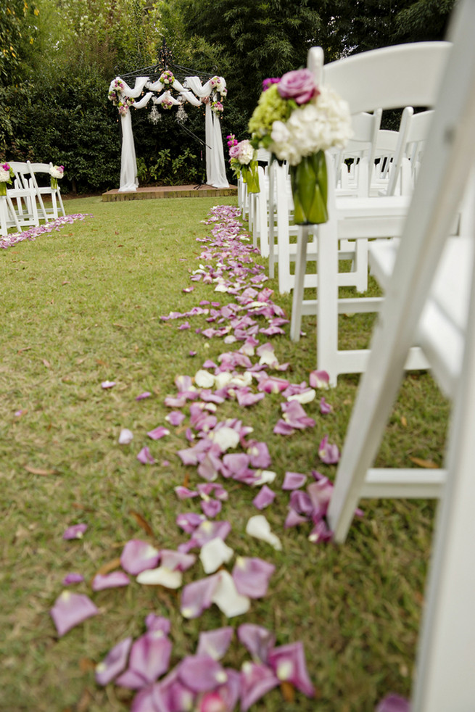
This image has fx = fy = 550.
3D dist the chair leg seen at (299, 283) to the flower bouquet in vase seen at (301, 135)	45 centimeters
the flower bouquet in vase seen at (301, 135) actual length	35 centimeters
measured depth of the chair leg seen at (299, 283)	159 centimeters
